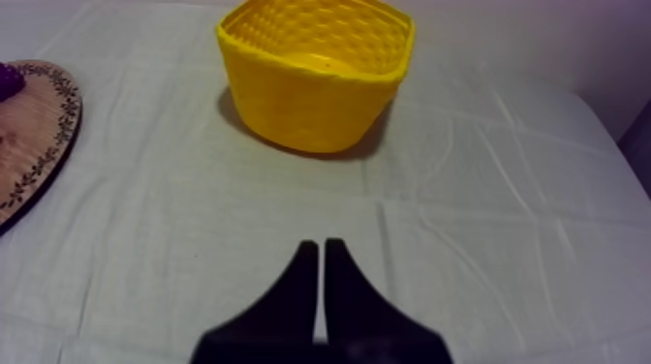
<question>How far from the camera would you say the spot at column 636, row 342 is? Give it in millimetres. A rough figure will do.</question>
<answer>Roughly 303 mm</answer>
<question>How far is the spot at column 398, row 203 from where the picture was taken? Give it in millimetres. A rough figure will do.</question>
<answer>Roughly 362 mm</answer>
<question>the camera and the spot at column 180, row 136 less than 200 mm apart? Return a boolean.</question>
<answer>False</answer>
